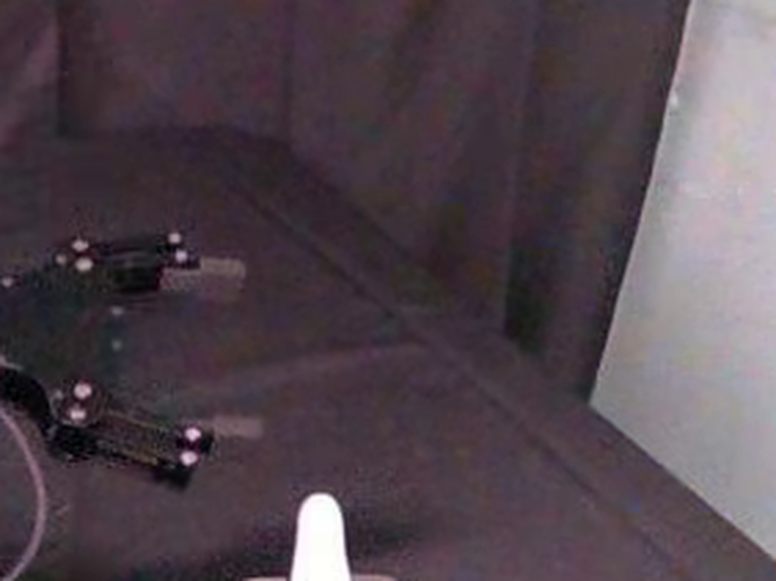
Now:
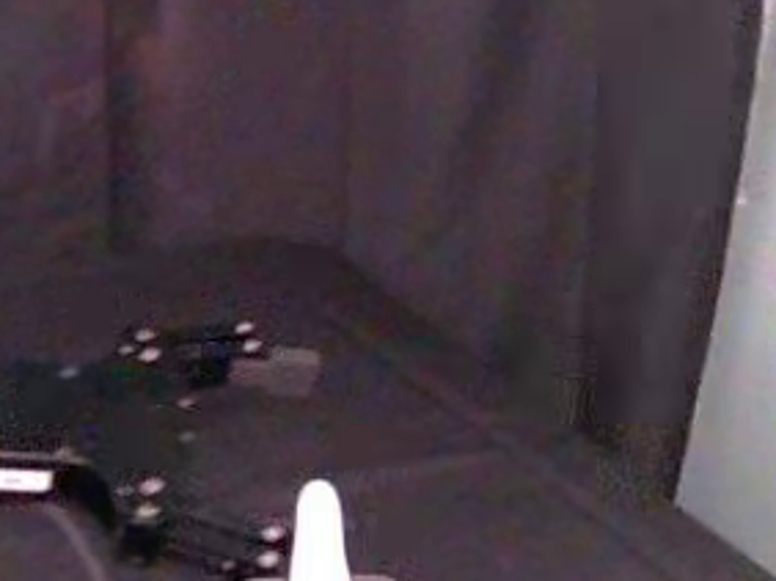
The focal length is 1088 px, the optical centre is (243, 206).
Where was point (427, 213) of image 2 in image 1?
[370, 105]
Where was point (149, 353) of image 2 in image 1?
[84, 263]
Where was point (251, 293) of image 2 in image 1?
[191, 183]
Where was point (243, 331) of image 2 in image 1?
[175, 242]
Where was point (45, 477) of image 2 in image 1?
out of view
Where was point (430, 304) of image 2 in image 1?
[369, 192]
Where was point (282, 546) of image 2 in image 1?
[203, 446]
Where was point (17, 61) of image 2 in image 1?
out of view
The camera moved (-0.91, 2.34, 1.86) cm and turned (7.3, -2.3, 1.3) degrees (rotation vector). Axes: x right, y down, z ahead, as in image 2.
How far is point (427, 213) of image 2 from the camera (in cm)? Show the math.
In image 1: (370, 105)
Lens distortion: small
Corrected for the turn = (370, 105) rotated by (-7.3, 2.3, -1.3) degrees = (413, 240)
Parallax in y = 240 - 213 = 27 px
Pixels from centre = 240 - 206 = 34 px
Depth = (focal length * move down - pixels from centre * move ahead) / parallax = (1088 * 2.34 - 34 * 1.86) / 27 = (2545.92 - 63.24) / 27 = 2482.68 / 27 = 92.0 cm
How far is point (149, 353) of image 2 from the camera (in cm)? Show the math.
In image 1: (84, 263)
Lens distortion: small
Corrected for the turn = (84, 263) rotated by (-7.3, 2.3, -1.3) degrees = (129, 406)
Parallax in y = 406 - 353 = 53 px
Pixels from centre = 406 - 206 = 200 px
Depth = (focal length * move down - pixels from centre * move ahead) / parallax = (1088 * 2.34 - 200 * 1.86) / 53 = (2545.92 - 372) / 53 = 2173.92 / 53 = 41.0 cm
